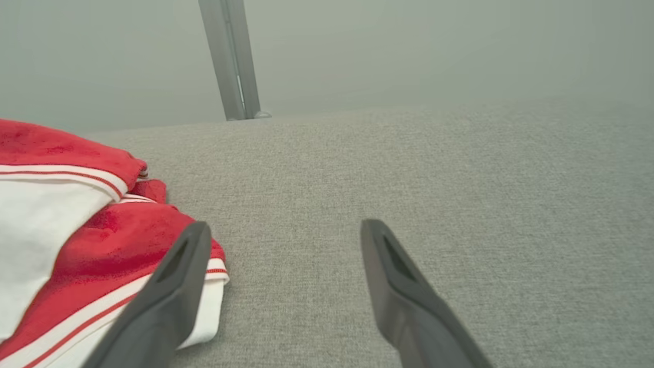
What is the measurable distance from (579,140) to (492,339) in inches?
8.64

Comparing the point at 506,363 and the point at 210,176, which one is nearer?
the point at 506,363

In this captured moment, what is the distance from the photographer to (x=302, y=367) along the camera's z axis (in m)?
0.171

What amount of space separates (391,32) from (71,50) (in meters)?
0.526

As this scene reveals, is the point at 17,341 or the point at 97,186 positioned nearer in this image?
the point at 17,341

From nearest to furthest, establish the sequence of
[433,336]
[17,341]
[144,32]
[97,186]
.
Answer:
1. [433,336]
2. [17,341]
3. [97,186]
4. [144,32]

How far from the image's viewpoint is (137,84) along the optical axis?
0.626 m

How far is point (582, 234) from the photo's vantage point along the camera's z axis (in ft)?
0.791

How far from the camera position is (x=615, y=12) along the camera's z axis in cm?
60.3

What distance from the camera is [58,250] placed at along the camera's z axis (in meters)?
0.179

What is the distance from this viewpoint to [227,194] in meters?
0.275

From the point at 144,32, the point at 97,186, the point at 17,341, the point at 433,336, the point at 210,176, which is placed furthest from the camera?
the point at 144,32

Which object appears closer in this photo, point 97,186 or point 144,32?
point 97,186

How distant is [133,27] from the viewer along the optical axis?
1.898 feet

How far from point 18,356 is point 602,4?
0.772 metres

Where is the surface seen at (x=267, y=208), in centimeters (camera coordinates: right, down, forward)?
(-4.2, 1.7, 26.1)

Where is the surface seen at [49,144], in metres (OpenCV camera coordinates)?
(-0.172, -0.025, 0.214)

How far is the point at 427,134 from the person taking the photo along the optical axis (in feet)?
1.143

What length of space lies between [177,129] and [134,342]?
35.4 cm

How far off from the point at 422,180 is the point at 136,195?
200 mm

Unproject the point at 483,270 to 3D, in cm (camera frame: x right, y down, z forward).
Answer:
(8.4, 4.7, 21.7)

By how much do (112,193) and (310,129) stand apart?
206mm

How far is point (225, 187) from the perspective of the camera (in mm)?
283
